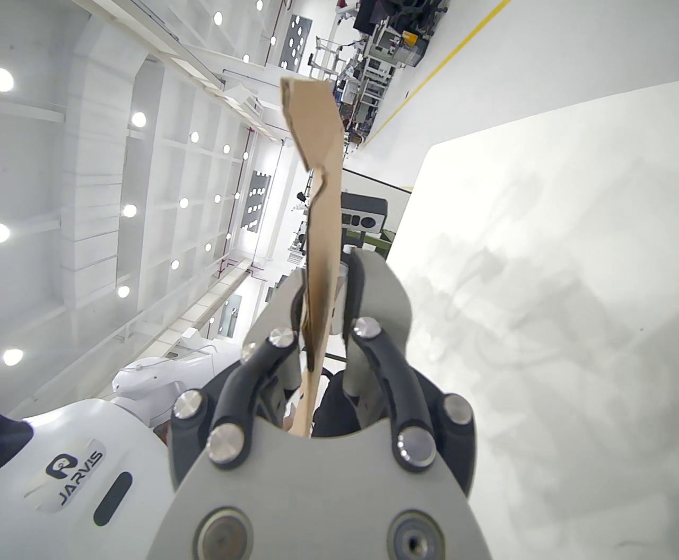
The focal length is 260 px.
how far away is pixel [147, 106] from the camera in this shot
Tell me briefly.

Close to 4.20 meters.

Could you estimate how much farther pixel [197, 134] is from the camera than pixel [156, 31]? Tell me briefly.

It's 2.32 meters deeper.

Is pixel [391, 11] nearer to the camera than pixel [306, 26], or the other way round? Tell me briefly.

Pixel [391, 11] sits closer.

What's the length of the vector from pixel [391, 11] to pixel [147, 106]? Tell me briefly.

Approximately 4.20 meters.

the depth at pixel [167, 277]? Tell me briefly.

Estimated at 5.41 meters.

